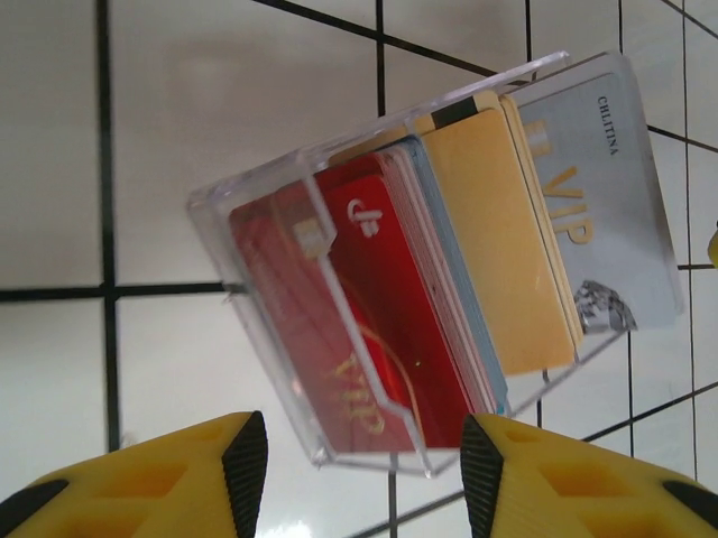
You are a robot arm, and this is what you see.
Out of the red card at (370,314) and the grey card at (605,191), which is closer to the end effector? Return JSON.
=> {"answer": "red card"}
Which way and how far, horizontally and vertically, to line the fingers up with the credit cards at (449,280)? Measure in cm. Return JSON. Use signs: + is left and up.
=> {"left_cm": -2.4, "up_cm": 1.5}
How much more forward travel do the fingers need to be level with the credit cards at (449,280)? Measure in cm. Return JSON.
=> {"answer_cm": 4.1}
